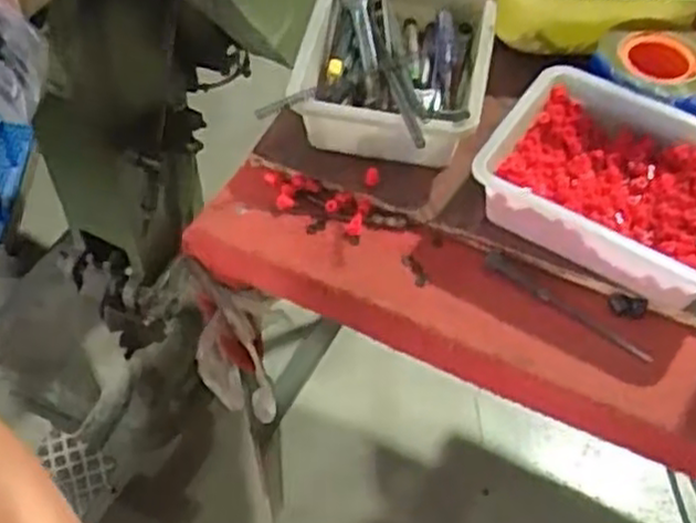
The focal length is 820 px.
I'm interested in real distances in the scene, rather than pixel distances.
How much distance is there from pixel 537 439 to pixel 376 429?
0.289 meters

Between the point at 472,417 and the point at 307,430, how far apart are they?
29.7 centimetres

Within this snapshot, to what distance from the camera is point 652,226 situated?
2.460ft

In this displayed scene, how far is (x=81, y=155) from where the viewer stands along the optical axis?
1.295 meters

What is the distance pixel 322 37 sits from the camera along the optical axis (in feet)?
2.623

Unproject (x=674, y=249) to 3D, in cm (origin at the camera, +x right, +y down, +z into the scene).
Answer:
(28.3, -1.0, 72.6)

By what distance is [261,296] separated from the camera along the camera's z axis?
0.841 meters

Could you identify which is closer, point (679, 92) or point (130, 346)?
point (679, 92)

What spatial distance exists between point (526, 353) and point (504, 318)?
57mm

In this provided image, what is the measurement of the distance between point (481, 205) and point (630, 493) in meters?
0.883

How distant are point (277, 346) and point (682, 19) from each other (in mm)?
982

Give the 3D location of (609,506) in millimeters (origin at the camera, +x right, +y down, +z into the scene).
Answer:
(448, 421, 1398)

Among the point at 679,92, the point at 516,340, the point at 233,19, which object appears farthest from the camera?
the point at 233,19

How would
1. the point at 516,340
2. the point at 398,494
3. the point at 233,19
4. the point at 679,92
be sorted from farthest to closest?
the point at 398,494, the point at 233,19, the point at 679,92, the point at 516,340

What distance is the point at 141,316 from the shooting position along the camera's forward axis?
1462 millimetres

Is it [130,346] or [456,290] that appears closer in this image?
[456,290]

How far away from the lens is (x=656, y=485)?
1434mm

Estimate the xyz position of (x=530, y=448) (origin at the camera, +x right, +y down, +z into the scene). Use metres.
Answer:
(0.327, 0.334, 1.460)

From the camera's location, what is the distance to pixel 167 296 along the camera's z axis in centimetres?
148.0

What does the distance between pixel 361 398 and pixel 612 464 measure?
46.3 centimetres

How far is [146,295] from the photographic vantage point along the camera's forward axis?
1.456 metres

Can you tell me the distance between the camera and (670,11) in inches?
33.91

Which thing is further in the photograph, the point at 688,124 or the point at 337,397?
the point at 337,397
